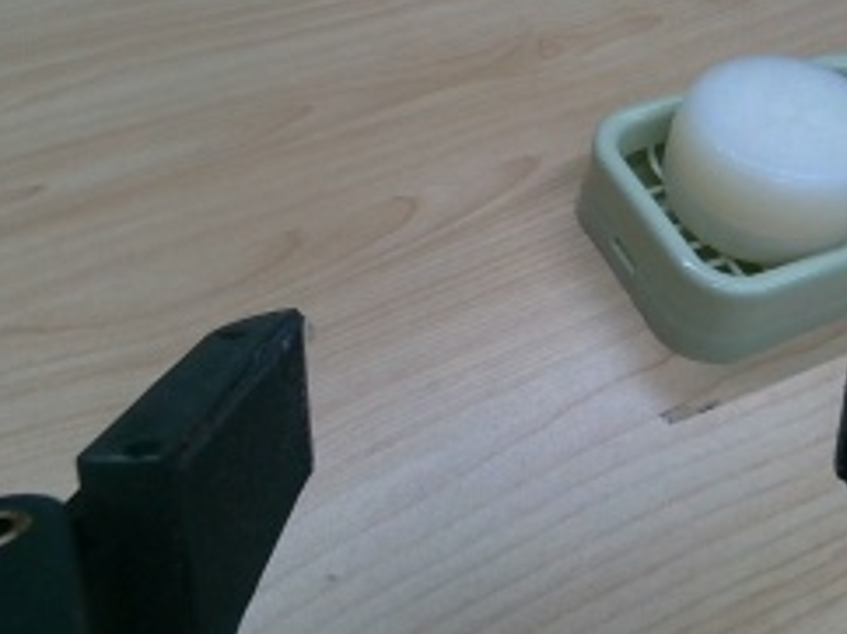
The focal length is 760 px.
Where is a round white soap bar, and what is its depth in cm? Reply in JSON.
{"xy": [782, 148], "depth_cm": 21.6}
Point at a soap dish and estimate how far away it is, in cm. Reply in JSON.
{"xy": [726, 306], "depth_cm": 21.6}
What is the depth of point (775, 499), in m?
0.210
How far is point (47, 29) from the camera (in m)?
0.312
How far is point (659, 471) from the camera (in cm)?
21.4
